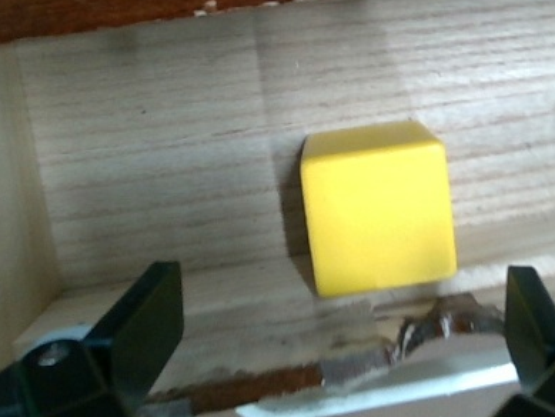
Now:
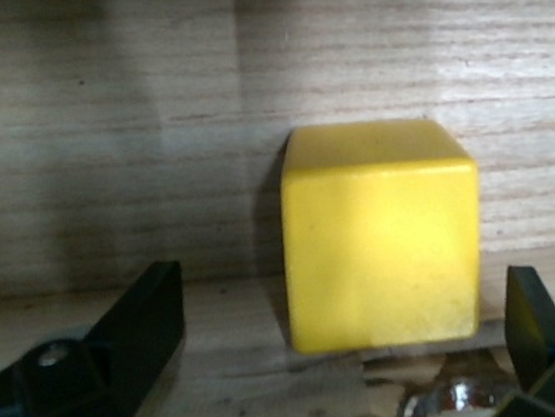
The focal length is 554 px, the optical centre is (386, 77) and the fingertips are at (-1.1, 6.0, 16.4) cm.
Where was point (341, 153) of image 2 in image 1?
[343, 147]
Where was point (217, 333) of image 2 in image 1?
[260, 294]
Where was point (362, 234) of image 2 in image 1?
[362, 202]
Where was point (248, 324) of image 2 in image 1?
[283, 286]
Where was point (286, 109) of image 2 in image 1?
[300, 120]
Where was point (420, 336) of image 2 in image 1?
[412, 279]
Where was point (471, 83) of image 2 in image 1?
[444, 89]
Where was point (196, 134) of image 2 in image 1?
[232, 146]
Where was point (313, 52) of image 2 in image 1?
[318, 74]
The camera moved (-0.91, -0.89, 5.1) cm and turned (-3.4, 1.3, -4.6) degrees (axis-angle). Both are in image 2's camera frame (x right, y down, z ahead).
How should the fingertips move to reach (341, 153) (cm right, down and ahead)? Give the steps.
Same point in image 1: (343, 147)
Lens distortion: small
Corrected for the turn = (343, 147) rotated by (3.4, -1.3, 4.6) degrees = (326, 110)
Disparity in y = 110 − 153 = -43 px
Pixels from centre = 110 − 77 = 33 px
Depth = (focal length × move down − pixels from centre × move ahead) ÷ disparity = (554 × (-0.89) − 33 × 5.1) ÷ (-43) = (-493.06 − 168.3) ÷ (-43) = -661.36 ÷ (-43) = 15.4 cm
Right of the camera = (x − centre x) × depth ÷ focal length = (341 − 386) × 15.4 ÷ 554 = -1.3 cm
Down from the camera = (y − centre y) × depth ÷ focal length = (153 − 77) × 15.4 ÷ 554 = 2.1 cm
Offset = (right, down, depth) − fingertips = (-1.3, 2.1, 15.4) − (-1.1, 6.0, 16.4) = (-0.2, -3.9, -1.0) cm
If I closed now, would that point be between the fingertips? no
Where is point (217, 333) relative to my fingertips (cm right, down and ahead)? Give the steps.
Same point in image 1: (260, 294)
Lens distortion: small
Corrected for the turn = (260, 294) rotated by (3.4, -1.3, 4.6) degrees = (234, 247)
Disparity in y = 247 − 333 = -86 px
Pixels from centre = 247 − 77 = 170 px
Depth = (focal length × move down − pixels from centre × move ahead) ÷ disparity = (554 × (-0.89) − 170 × 5.1) ÷ (-86) = (-493.06 − 867) ÷ (-86) = -1360.06 ÷ (-86) = 15.8 cm
Right of the camera = (x − centre x) × depth ÷ focal length = (217 − 386) × 15.8 ÷ 554 = -4.8 cm
Down from the camera = (y − centre y) × depth ÷ focal length = (333 − 77) × 15.8 ÷ 554 = 7.3 cm
Offset = (right, down, depth) − fingertips = (-4.8, 7.3, 15.8) − (-1.1, 6.0, 16.4) = (-3.7, 1.3, -0.6) cm
If I closed now, would that point be between the fingertips? maybe
